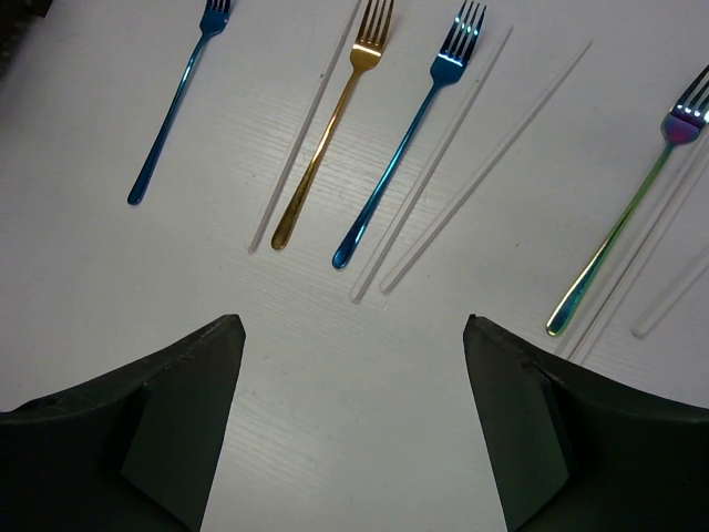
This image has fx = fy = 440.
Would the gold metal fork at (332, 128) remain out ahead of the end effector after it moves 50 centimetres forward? no
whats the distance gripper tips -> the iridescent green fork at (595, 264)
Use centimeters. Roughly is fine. 21 centimetres
